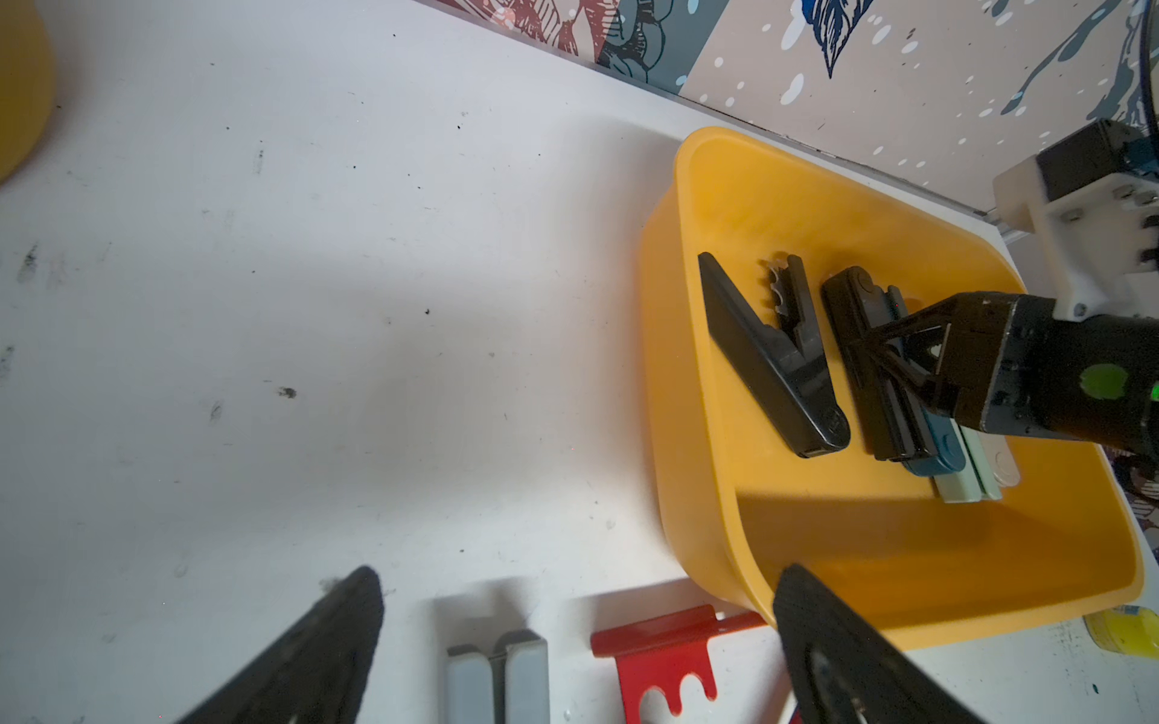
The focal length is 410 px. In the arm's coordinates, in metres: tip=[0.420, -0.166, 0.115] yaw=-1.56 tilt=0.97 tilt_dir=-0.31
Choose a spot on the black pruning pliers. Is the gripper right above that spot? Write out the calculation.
Black pruning pliers: at (779, 363)
Spot straight below the gripper: (484, 569)
Gap right in the picture ≈ 0.162 m
Gap up in the picture ≈ 0.103 m
Picture right, in the arm's axes = (cos(yaw), sin(yaw)) = (cos(-1.56), sin(-1.56)) = (0.011, -1.000)
Picture up, in the arm's axes = (-sin(yaw), cos(yaw)) = (1.000, 0.011)
Move = gap right × picture right + gap up × picture up = 0.162 × (0.011, -1.000) + 0.103 × (1.000, 0.011) = (0.105, -0.161) m
Target = tip + move = (0.420, -0.166) + (0.105, -0.161) = (0.525, -0.327) m
Distance to move = √(0.105² + (-0.161)²) = 0.192 m
Lined up (within 0.02 m)? 0.192 ≥ 0.02, so no
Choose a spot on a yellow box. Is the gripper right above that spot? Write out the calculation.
Yellow box: at (754, 508)
Spot straight below the gripper: (484, 569)
Gap right in the picture ≈ 0.156 m
Gap up in the picture ≈ 0.027 m
Picture right, in the arm's axes = (cos(yaw), sin(yaw)) = (cos(-1.56), sin(-1.56)) = (0.011, -1.000)
Picture up, in the arm's axes = (-sin(yaw), cos(yaw)) = (1.000, 0.011)
Move = gap right × picture right + gap up × picture up = 0.156 × (0.011, -1.000) + 0.027 × (1.000, 0.011) = (0.029, -0.156) m
Target = tip + move = (0.420, -0.166) + (0.029, -0.156) = (0.449, -0.322) m
Distance to move = √(0.029² + (-0.156)²) = 0.159 m
Lined up (within 0.02 m)? 0.159 ≥ 0.02, so no
